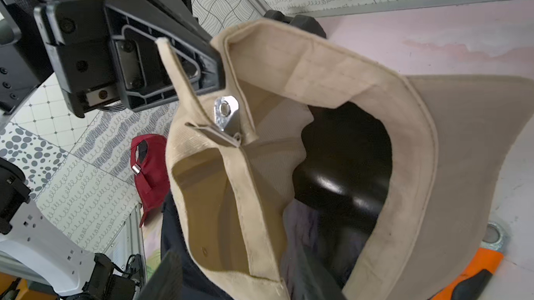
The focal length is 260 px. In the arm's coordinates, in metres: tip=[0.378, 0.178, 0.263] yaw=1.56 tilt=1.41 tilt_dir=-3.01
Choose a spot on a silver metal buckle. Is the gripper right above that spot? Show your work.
Silver metal buckle: at (227, 116)
Going straight down, the gripper lands: below the image
Error right in the image ~ 0.009 m
Error up in the image ~ 0.055 m
Image right, in the arm's axes = (cos(yaw), sin(yaw)) = (cos(1.56), sin(1.56)) = (0.011, 1.000)
Image up, in the arm's axes = (-sin(yaw), cos(yaw)) = (-1.000, 0.011)
Move = error right * image right + error up * image up = 0.009 * (0.011, 1.000) + 0.055 * (-1.000, 0.011) = (-0.055, 0.010) m
New position = tip + move = (0.378, 0.178) + (-0.055, 0.010) = (0.323, 0.188) m
Distance to move = sqrt((-0.055)**2 + 0.010**2) = 0.056 m
Lined up (within 0.02 m)? 0.056 >= 0.02, so no
